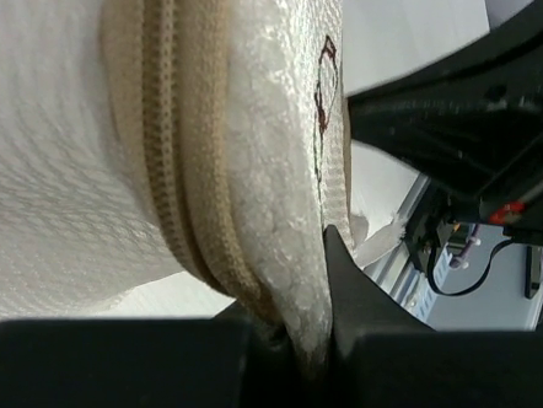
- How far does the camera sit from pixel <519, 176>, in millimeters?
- Approximately 192 mm
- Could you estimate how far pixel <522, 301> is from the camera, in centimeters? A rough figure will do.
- Approximately 85 cm
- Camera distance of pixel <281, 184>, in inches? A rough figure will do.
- Approximately 3 in
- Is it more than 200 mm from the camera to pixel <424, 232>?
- Yes
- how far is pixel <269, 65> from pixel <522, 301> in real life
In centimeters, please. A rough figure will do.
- Approximately 91 cm
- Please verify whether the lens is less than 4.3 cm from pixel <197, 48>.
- No
